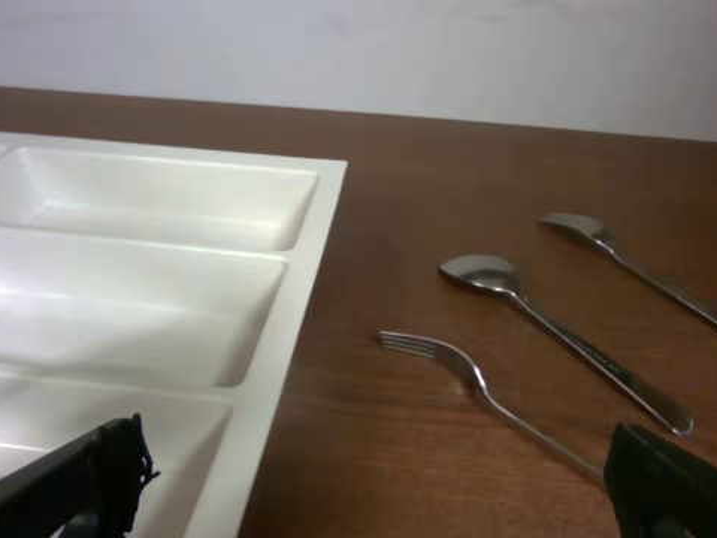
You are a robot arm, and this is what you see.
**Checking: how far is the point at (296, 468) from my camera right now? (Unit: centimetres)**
Somewhere near 24.8 centimetres.

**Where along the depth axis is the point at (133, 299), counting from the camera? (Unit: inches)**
Around 12.9 inches.

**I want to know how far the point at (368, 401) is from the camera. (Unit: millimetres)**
Its depth is about 279 millimetres.

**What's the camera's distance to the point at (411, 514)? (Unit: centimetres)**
I'd estimate 23.1 centimetres.

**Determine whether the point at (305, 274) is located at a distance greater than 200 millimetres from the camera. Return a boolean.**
true

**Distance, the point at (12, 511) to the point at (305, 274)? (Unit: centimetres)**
22.5 centimetres

